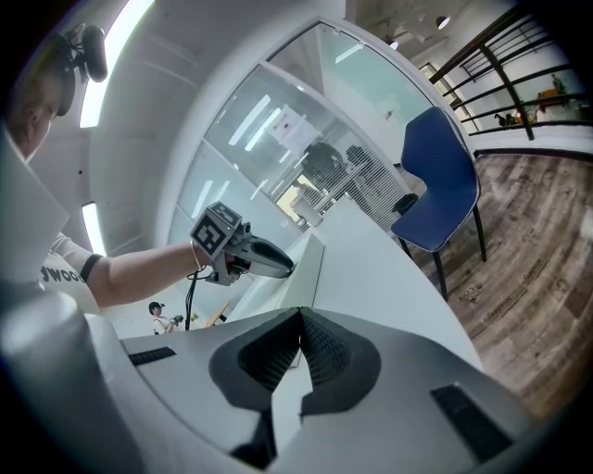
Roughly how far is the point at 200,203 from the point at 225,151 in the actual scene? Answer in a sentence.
The real-world distance between the point at 200,203 and the point at 225,151 is approximately 2.5 feet.
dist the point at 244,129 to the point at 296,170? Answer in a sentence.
From the point at 244,129 to the point at 296,170 it is 2.4 feet.
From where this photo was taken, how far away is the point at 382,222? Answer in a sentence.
Relative to the camera, the point at 382,222 sits at a depth of 4.3 feet.
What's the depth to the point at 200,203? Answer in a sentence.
In camera coordinates, the point at 200,203 has a depth of 5.3 feet.
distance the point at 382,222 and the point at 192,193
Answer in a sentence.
The point at 192,193 lies at a distance from the point at 382,222 of about 7.7 feet.
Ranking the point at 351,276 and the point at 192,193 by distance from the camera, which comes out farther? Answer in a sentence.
Of the point at 351,276 and the point at 192,193, the camera is farther from the point at 192,193.
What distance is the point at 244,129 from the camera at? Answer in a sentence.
The estimated depth of the point at 244,129 from the camera is 3.8 feet.
